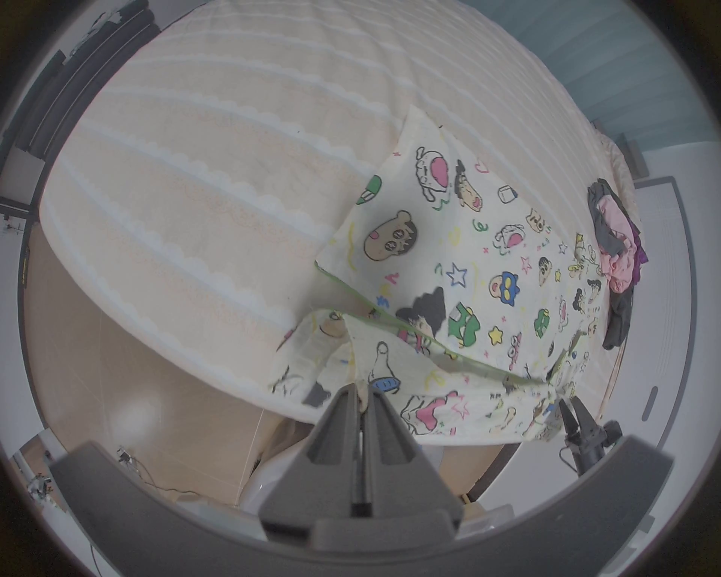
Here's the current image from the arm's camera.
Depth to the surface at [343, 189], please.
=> 6.3 in, roughly.
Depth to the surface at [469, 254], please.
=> 7.3 in, roughly.
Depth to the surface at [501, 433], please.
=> 8.1 in, roughly.
